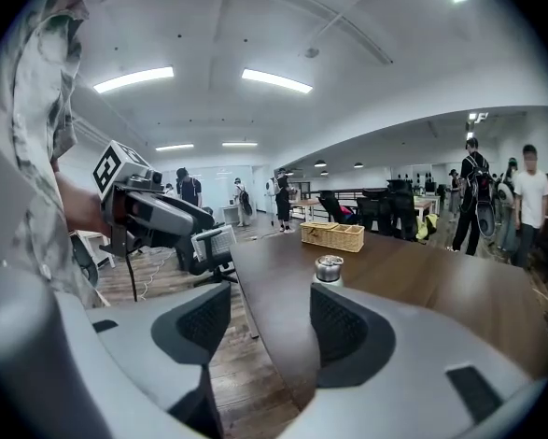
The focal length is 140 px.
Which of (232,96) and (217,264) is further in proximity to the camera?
(232,96)

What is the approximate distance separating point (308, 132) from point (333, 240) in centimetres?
418.8

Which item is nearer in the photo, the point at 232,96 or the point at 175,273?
the point at 175,273

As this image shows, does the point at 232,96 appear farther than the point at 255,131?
No

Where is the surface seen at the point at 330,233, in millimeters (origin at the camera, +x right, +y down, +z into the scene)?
(271, 69, 642)

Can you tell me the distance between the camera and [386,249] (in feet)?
1.77

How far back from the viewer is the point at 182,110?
119.03 inches

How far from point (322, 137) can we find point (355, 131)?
3.297ft

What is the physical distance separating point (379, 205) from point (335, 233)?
1546 millimetres

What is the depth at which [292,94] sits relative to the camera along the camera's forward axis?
9.788 ft

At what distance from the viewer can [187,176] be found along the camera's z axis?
87.53 inches

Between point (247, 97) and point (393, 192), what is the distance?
3.99 metres

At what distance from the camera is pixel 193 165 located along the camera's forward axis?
469.9 cm

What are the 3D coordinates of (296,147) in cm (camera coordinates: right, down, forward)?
(76.2, -244.9, 444.0)

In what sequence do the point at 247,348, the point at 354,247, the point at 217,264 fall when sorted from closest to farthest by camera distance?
the point at 354,247
the point at 247,348
the point at 217,264

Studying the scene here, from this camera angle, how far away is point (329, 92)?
101.74 inches

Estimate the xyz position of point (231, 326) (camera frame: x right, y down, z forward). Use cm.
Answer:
(-36.1, 90.8, 99.9)

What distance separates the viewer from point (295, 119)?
4.02 metres

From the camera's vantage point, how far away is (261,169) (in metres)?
5.71

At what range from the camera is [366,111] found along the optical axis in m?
2.13

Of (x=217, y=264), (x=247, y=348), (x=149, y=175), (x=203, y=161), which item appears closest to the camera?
(x=149, y=175)

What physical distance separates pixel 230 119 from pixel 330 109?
3.18 meters

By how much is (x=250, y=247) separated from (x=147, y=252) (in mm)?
3515
